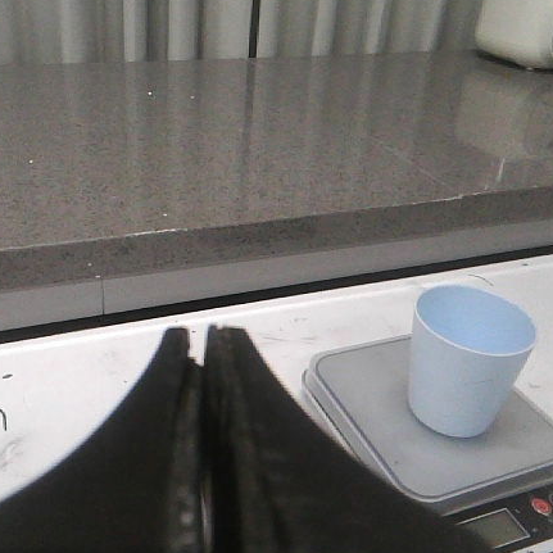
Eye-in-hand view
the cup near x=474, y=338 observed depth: 435mm
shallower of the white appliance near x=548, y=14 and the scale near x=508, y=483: The scale
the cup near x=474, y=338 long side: 101mm
